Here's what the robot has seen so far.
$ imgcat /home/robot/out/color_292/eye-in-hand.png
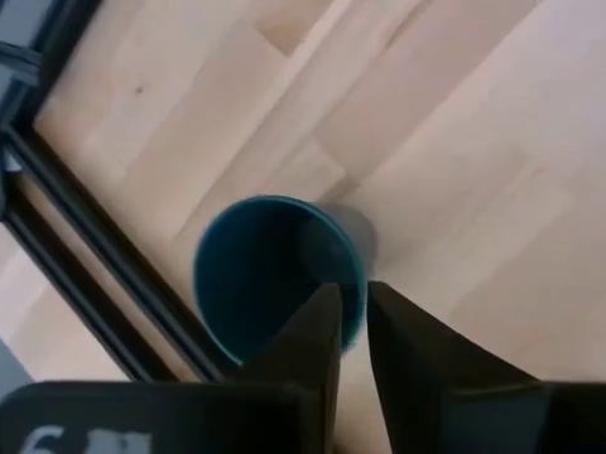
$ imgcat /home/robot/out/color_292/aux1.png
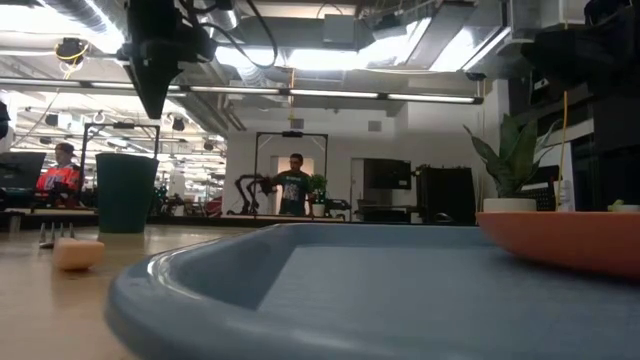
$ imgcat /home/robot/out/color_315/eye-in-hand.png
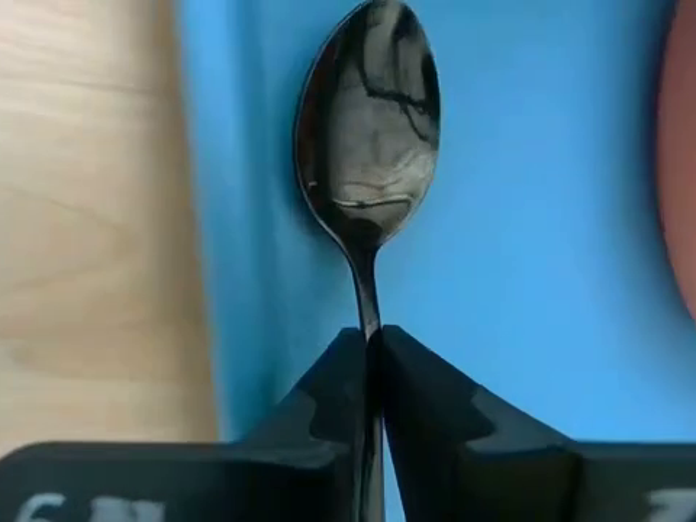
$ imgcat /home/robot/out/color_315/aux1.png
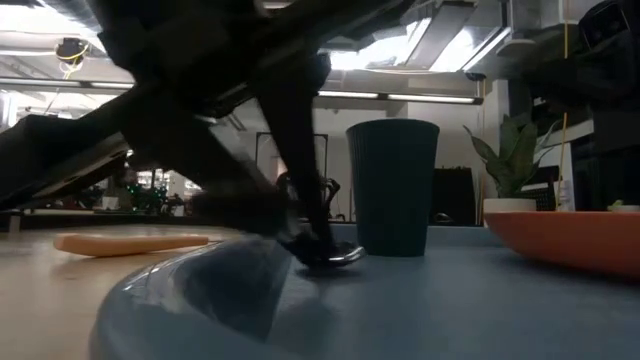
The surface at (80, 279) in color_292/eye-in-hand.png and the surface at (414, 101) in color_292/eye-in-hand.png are 26.9 cm apart.
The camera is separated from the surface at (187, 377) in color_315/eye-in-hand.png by 10.0 cm.
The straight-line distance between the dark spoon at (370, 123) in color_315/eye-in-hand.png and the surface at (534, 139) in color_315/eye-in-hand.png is 7.6 cm.
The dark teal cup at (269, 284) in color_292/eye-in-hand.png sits 23.2 cm from the camera.
